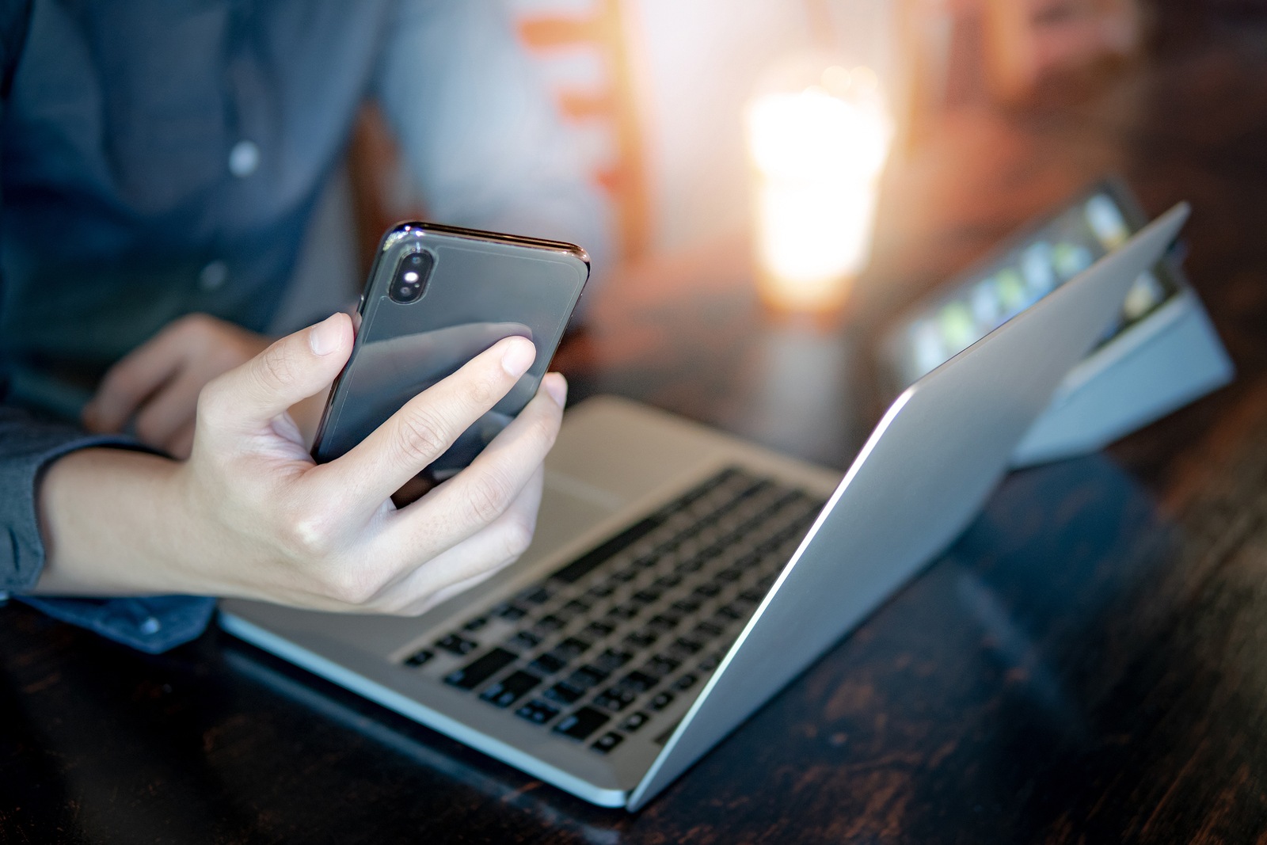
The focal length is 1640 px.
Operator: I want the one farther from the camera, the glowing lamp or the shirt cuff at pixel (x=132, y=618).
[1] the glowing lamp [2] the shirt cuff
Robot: 1
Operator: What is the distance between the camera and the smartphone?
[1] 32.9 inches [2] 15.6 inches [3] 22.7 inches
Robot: 3
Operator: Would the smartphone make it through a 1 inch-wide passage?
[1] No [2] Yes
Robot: 1
